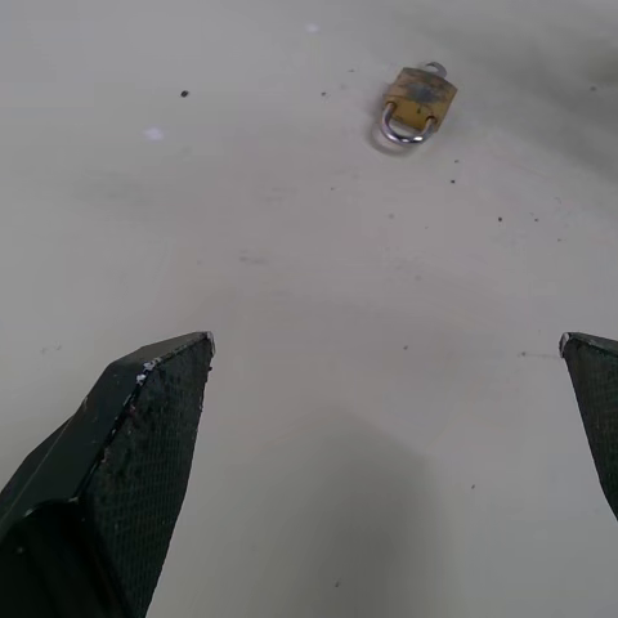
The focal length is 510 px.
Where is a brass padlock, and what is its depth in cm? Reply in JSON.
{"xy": [420, 97], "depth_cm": 18.8}
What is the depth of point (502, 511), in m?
0.114
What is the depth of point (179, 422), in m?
0.082
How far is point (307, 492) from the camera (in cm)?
11.1
